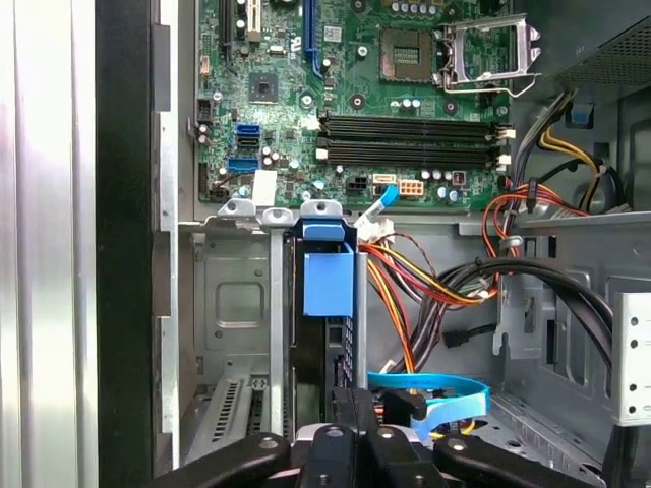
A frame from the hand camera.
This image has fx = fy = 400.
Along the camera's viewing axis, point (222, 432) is 0.216 meters out.
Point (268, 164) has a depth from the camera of 0.290 meters.
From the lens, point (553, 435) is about 0.246 meters away.
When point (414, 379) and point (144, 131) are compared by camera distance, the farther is point (414, 379).
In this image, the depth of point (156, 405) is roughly 0.145 meters.
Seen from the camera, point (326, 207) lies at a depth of 0.163 meters.
